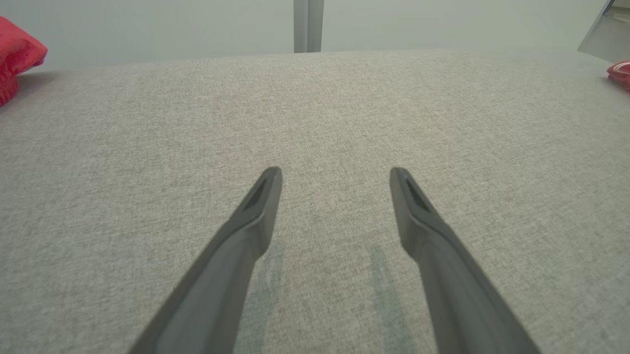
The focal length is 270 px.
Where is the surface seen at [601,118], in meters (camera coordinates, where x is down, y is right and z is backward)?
(-0.057, 0.281, -0.239)

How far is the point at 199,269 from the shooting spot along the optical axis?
0.068 m

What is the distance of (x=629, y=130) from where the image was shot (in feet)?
0.744

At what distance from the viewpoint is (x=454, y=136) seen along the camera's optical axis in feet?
0.644

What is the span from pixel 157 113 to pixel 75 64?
0.491m

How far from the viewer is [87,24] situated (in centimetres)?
47.4

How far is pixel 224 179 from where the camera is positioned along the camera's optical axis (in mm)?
158

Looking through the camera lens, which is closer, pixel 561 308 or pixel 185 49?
pixel 561 308

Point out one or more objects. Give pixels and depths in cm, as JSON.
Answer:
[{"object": "plain pale wall", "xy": [139, 9], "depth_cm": 48.1}, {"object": "grey vertical post", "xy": [309, 9], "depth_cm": 57.3}]

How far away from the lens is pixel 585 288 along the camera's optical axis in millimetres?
124

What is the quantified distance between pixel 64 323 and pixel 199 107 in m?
0.152

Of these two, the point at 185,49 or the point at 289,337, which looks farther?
the point at 185,49

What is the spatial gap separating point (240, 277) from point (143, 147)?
0.141m

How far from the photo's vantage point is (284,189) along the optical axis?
155 mm

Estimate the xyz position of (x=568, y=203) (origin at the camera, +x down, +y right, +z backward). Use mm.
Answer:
(17, 158, -158)

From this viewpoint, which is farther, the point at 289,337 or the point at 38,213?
the point at 38,213

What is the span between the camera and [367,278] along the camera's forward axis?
0.123 metres

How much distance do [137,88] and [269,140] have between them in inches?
5.59
